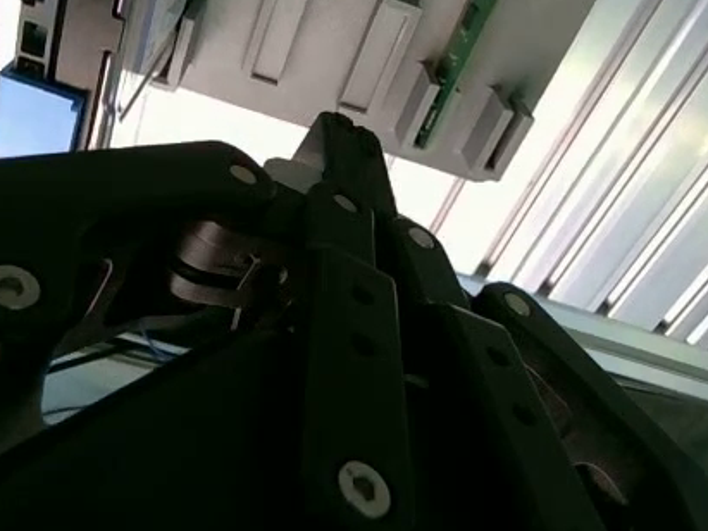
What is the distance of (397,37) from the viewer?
0.963 ft

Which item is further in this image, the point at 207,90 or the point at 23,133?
the point at 207,90

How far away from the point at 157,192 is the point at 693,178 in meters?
0.332

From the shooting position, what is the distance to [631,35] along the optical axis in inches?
12.28

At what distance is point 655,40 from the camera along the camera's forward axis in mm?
314

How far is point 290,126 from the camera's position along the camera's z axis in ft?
1.080

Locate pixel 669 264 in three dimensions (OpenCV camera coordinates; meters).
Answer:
(0.173, -0.001, 0.393)

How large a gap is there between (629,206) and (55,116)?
0.990ft

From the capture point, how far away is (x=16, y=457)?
0.061 m

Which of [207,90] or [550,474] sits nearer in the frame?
[550,474]

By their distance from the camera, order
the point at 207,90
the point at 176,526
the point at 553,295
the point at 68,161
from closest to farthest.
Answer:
the point at 176,526
the point at 68,161
the point at 207,90
the point at 553,295

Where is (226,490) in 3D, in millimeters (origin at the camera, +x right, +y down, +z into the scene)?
(-13, 22, 69)

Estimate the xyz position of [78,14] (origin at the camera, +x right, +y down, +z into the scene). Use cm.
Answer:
(-6.3, -5.8, 14.7)

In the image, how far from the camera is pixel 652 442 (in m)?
0.104

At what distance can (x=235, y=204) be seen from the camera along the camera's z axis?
0.347 ft

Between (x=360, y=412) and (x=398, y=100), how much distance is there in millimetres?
257

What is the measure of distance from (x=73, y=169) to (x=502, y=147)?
0.828 feet

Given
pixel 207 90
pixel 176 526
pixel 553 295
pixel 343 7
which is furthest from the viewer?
pixel 553 295

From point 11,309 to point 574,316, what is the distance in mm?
383

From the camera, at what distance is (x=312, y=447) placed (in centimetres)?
6.9

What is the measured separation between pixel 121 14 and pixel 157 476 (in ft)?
0.388

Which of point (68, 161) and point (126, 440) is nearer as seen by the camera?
point (126, 440)

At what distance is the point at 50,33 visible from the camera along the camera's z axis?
149mm
